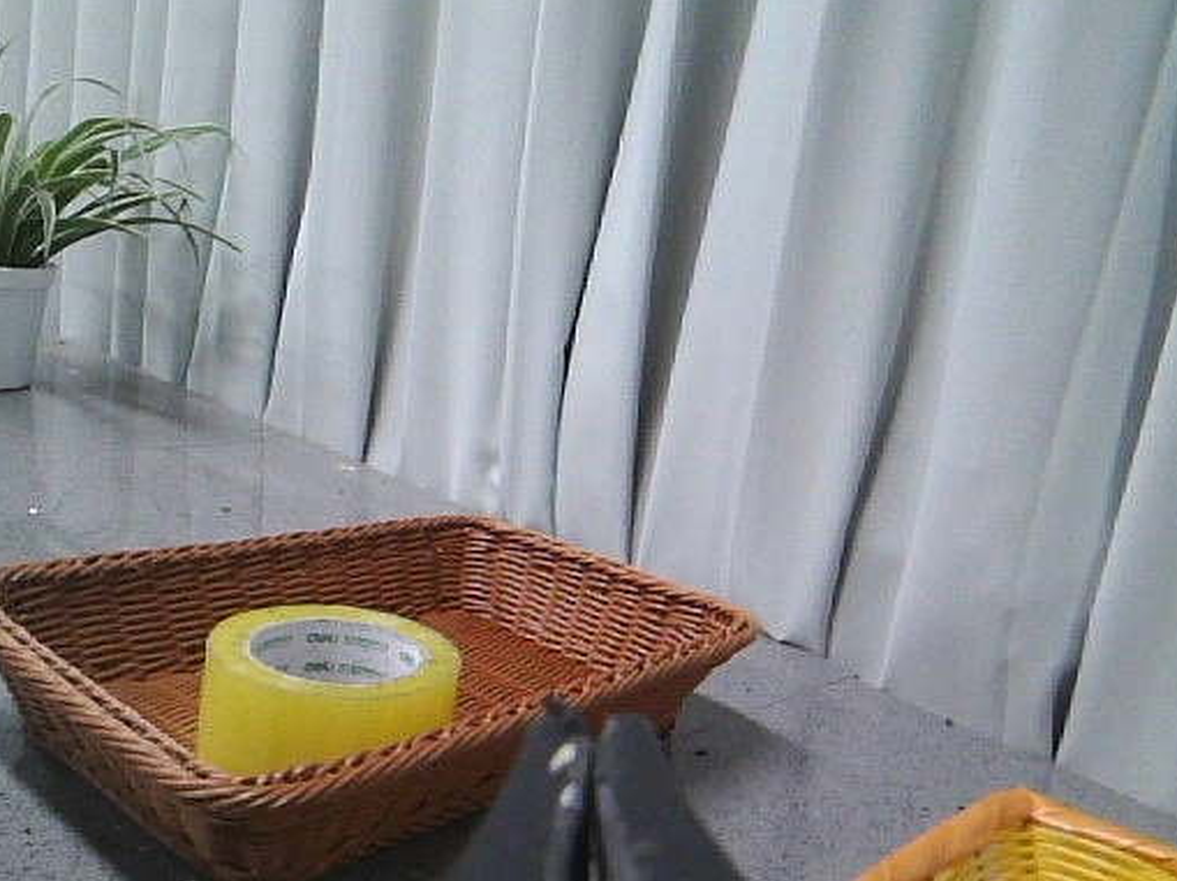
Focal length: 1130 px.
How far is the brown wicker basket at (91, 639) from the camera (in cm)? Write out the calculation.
Real size ≈ 31.6 cm
Opposite edges: (35, 740), (724, 661)
Size in pixels = √((724 − 35)² + (740 − 661)²) = 694 px
Distance from the camera = focal length × real size ÷ size in pixels = 1130 × 31.6 ÷ 694 = 51.5 cm
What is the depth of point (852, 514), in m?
0.767
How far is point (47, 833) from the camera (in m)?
0.442
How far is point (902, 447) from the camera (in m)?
0.743
